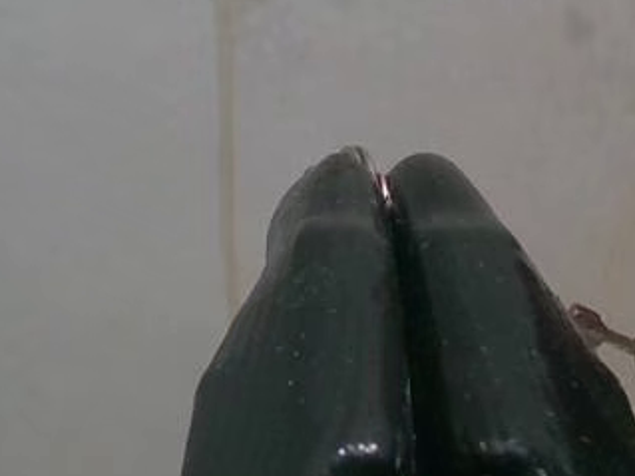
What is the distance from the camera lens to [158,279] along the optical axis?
1.614ft

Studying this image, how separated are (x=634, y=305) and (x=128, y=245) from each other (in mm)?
303

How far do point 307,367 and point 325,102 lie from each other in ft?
1.224

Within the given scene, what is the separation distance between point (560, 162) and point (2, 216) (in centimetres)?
32.3

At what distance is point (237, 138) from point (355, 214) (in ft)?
1.214

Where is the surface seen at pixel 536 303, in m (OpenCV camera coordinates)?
(0.018, 0.005, 0.069)

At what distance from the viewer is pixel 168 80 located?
1.385 feet

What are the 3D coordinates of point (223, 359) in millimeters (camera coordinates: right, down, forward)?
(-8, 10, 67)

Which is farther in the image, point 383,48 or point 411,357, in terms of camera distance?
point 383,48

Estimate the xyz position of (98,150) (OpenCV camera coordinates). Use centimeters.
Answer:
(-12.4, -4.9, 44.7)

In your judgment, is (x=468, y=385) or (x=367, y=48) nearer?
(x=468, y=385)

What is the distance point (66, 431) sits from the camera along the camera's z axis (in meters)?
0.561

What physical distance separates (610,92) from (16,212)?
13.43 inches

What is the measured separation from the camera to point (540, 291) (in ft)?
0.231

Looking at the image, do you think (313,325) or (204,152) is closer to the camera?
(313,325)

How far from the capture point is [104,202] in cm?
46.5

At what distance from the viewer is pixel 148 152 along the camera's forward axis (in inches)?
17.57

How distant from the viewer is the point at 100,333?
516mm

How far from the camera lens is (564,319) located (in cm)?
7.0

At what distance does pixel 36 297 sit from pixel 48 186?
0.081 metres

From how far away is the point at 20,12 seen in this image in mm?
404
